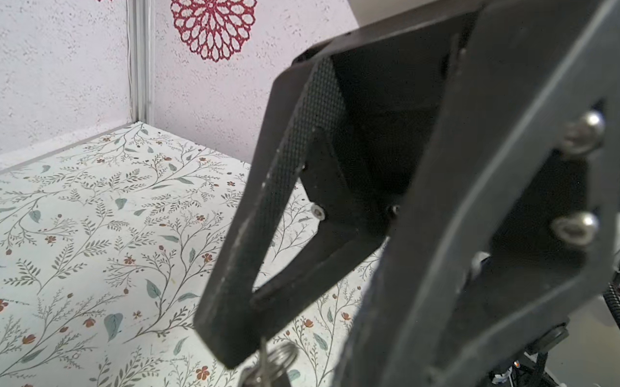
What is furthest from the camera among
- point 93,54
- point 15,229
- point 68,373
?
point 93,54

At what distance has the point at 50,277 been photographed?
360 millimetres

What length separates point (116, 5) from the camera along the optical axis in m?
0.648

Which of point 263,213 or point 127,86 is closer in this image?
point 263,213

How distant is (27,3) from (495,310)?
729mm

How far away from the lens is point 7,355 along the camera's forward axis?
0.912 ft

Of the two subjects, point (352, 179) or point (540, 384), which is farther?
point (540, 384)

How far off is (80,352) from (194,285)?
14.2cm

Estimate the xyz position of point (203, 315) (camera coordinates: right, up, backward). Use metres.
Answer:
(-0.025, -0.027, -0.073)

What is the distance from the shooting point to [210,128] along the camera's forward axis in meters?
0.781

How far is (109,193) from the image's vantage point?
20.30 inches

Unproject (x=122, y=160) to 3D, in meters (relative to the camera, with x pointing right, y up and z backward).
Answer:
(-0.377, 0.062, -0.606)

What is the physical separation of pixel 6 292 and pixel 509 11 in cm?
48.5

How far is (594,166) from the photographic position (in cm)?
7.2

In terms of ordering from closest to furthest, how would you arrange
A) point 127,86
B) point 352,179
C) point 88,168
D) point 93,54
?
point 352,179 < point 88,168 < point 93,54 < point 127,86

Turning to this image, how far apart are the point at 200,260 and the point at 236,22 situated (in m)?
0.472

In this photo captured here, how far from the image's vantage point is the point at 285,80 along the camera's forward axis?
10.6cm

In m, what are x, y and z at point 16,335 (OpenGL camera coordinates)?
(-0.304, -0.138, -0.295)

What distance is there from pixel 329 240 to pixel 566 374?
1.730 ft

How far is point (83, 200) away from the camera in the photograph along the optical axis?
1.596 ft

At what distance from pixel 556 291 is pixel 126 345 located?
375mm

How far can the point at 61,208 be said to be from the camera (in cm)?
45.7

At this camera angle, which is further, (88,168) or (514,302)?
(88,168)
